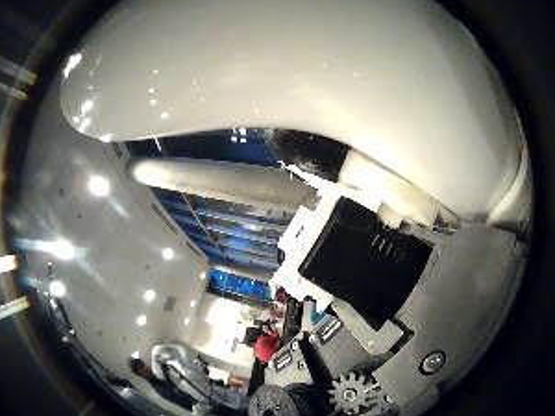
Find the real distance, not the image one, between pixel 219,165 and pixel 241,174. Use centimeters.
38.6 centimeters
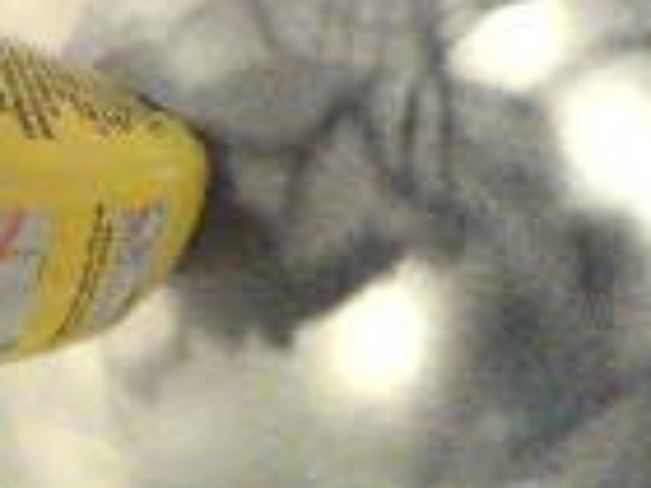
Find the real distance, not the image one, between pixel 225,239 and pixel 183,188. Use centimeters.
1.9 centimeters
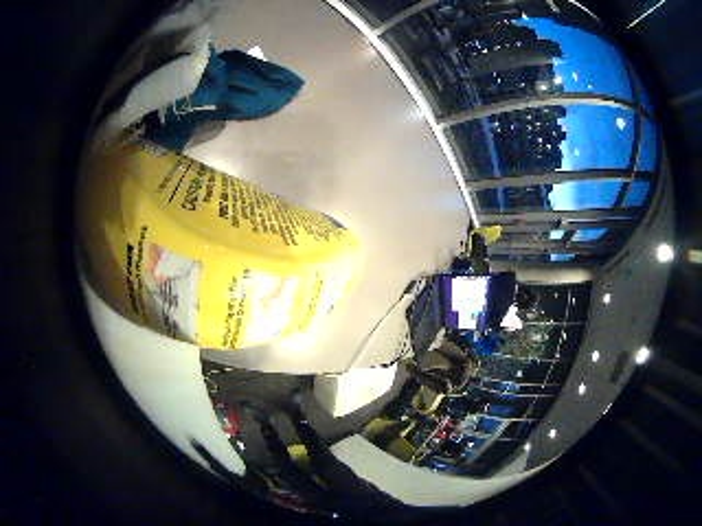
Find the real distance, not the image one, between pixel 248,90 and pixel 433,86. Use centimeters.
256.4 centimeters
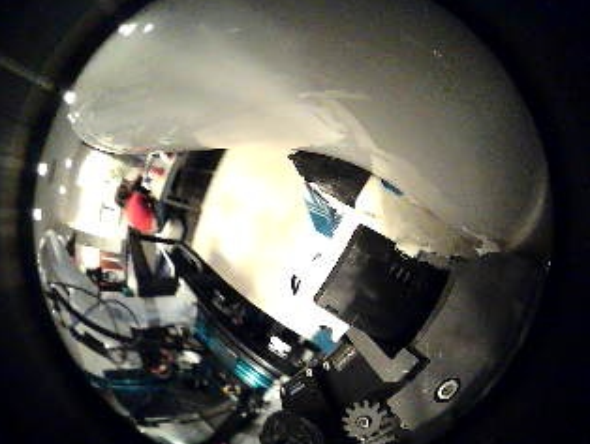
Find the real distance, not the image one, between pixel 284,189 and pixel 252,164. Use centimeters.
18.2 centimeters
